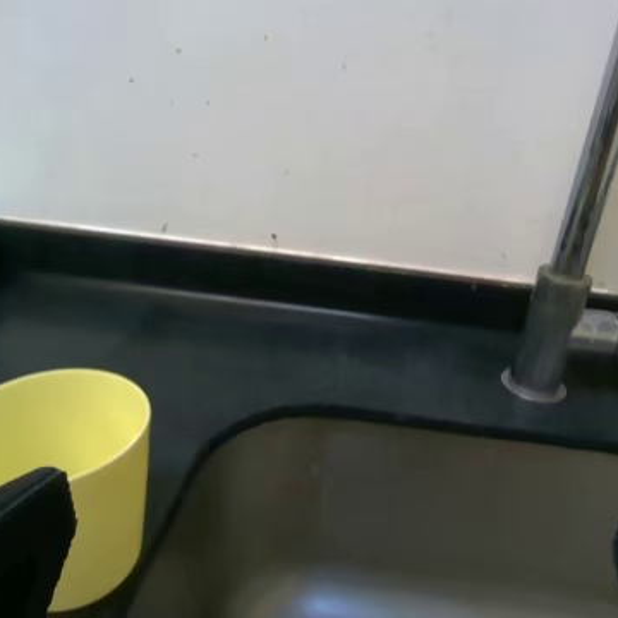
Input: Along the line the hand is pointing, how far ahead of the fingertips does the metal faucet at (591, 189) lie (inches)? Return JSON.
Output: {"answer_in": 12.2}
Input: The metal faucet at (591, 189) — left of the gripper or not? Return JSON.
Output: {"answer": false}
